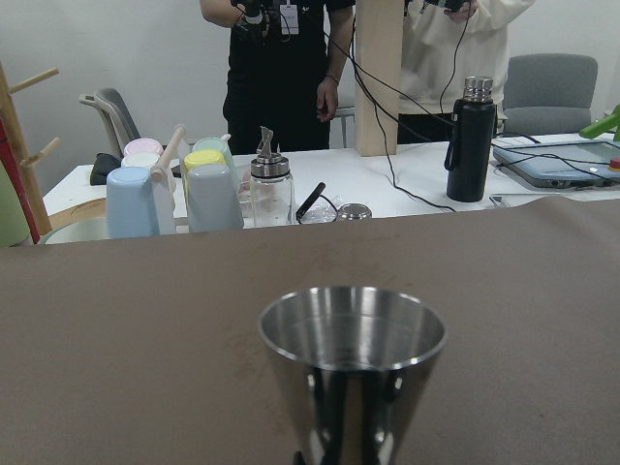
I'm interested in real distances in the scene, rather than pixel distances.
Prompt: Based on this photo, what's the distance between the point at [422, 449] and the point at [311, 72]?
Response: 54.1 inches

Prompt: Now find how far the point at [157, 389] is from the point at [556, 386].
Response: 11.0 inches

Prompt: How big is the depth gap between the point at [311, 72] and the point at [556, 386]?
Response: 45.7 inches

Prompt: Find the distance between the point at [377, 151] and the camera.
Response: 45.5 inches

